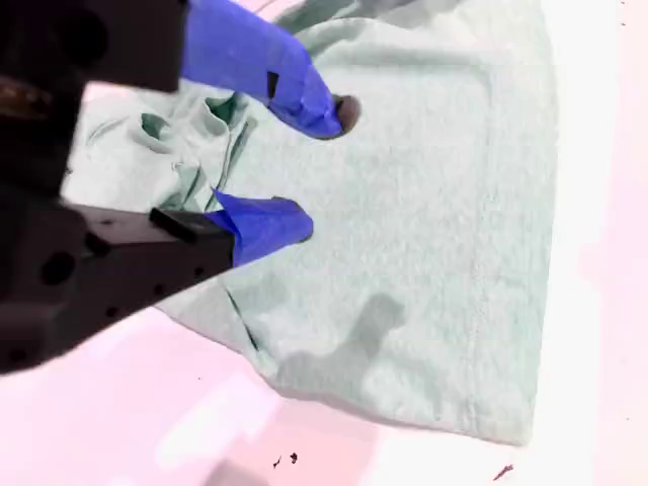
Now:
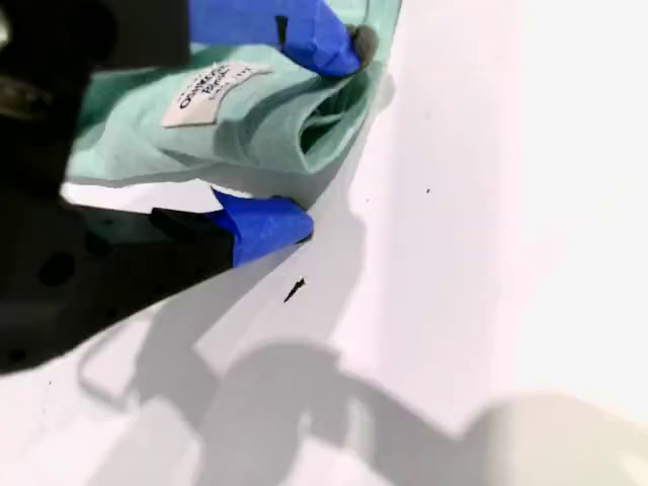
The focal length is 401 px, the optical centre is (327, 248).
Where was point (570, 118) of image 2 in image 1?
out of view
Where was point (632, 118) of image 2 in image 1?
out of view
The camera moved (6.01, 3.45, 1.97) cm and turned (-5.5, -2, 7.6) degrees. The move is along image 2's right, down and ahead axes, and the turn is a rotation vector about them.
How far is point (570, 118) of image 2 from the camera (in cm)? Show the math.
Same point in image 1: out of view, so can't triangulate
Depth ≈ 6.5 cm
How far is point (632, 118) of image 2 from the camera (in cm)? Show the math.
Same point in image 1: out of view, so can't triangulate
Depth ≈ 6.1 cm
